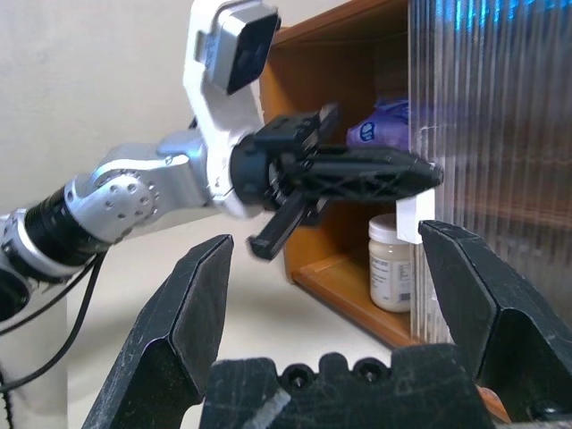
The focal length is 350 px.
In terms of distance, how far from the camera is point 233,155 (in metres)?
0.20

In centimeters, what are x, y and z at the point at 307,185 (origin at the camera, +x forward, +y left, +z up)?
(19.7, -1.2, 1.6)

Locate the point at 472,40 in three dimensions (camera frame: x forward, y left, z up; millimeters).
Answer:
(209, -113, 105)

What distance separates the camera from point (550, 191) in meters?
0.19

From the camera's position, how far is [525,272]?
208mm

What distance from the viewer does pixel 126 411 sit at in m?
0.06

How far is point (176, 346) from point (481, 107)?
0.731 feet

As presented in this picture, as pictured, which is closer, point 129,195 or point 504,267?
point 504,267

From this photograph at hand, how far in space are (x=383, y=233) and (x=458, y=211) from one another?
9.4 centimetres

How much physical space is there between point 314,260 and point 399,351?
16.73 inches

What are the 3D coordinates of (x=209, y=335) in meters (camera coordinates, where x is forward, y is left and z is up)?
(0.083, 0.018, -0.029)

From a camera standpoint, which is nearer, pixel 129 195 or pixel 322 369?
pixel 322 369

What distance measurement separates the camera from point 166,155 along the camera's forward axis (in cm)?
23.1

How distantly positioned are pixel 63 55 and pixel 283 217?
2.457ft

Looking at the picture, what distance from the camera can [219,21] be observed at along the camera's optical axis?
16.4 centimetres

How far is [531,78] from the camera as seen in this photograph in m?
0.19

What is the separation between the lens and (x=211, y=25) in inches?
6.49

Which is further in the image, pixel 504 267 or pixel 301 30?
pixel 301 30

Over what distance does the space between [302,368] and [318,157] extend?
0.467 feet

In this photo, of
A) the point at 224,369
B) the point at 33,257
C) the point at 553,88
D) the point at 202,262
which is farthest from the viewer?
the point at 33,257

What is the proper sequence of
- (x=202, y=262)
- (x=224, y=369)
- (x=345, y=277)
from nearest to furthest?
(x=224, y=369) → (x=202, y=262) → (x=345, y=277)

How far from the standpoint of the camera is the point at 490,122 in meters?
0.21
